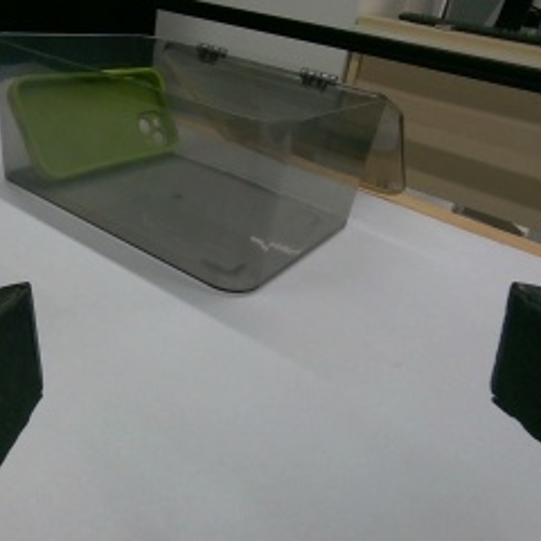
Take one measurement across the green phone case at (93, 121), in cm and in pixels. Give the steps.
Physical size ~ 5.6 cm
Edges: (82, 72), (105, 168)
Size in the image = sqrt((105 - 82)**2 + (168 - 72)**2) = 99 px
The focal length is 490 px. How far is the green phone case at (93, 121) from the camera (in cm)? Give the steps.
Distance from the camera = focal length * physical size / size in the image = 490 * 5.6 / 99 = 27.7 cm
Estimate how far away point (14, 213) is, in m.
0.325
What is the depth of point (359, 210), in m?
0.421
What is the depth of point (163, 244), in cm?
29.1
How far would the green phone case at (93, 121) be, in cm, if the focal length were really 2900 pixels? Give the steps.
Distance from the camera = focal length * physical size / size in the image = 2900 * 5.6 / 99 = 164.0 cm
